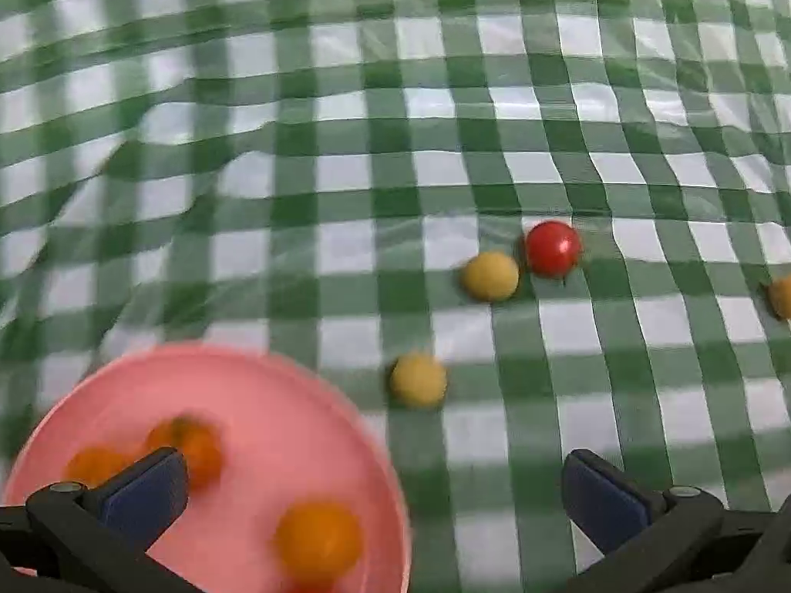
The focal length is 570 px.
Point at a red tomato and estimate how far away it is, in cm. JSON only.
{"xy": [553, 247], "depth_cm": 30.8}
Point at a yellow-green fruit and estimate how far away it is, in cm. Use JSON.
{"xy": [416, 383], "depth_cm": 28.0}
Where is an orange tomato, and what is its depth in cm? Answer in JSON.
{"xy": [318, 539], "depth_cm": 22.3}
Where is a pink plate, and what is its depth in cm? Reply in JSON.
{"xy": [292, 438], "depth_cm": 26.7}
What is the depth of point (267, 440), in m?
0.268
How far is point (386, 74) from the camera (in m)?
0.384
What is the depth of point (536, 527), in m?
0.254
